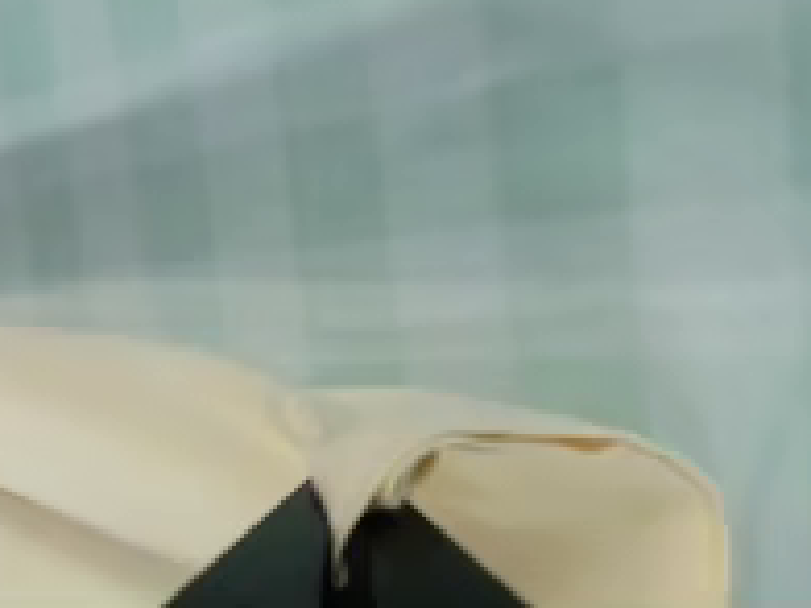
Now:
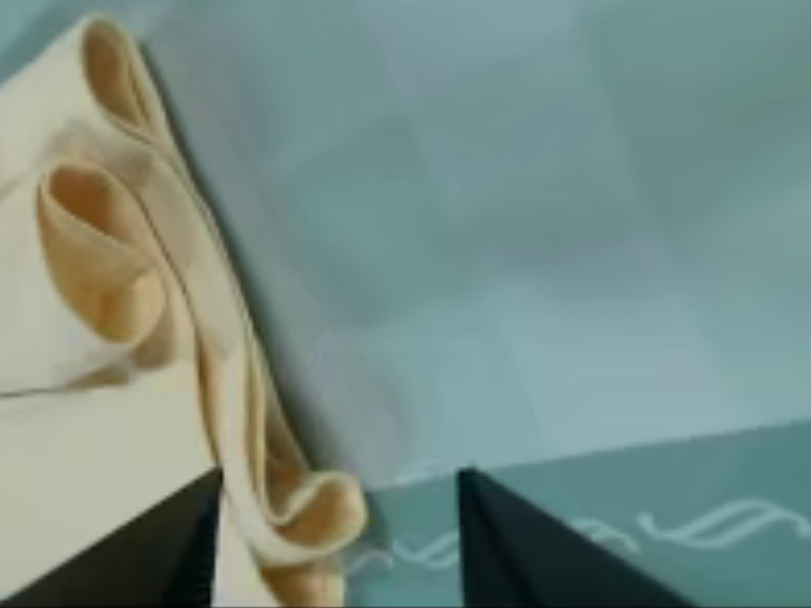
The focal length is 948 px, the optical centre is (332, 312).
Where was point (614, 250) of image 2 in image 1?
out of view
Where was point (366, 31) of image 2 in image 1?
out of view
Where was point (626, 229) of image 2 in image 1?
out of view
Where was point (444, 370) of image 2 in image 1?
out of view
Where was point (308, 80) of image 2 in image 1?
out of view
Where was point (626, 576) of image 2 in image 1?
on the gripper
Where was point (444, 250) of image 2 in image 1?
out of view
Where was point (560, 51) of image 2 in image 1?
out of view
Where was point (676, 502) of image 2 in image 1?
out of view
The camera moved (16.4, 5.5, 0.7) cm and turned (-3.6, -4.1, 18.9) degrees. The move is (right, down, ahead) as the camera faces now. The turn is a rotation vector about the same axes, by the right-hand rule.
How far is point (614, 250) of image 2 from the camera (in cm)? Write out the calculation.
Match in image 1: out of view, so can't triangulate
Estimated depth ~ 18.7 cm
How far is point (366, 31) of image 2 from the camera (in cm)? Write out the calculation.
Match in image 1: out of view, so can't triangulate
Estimated depth ~ 20.0 cm
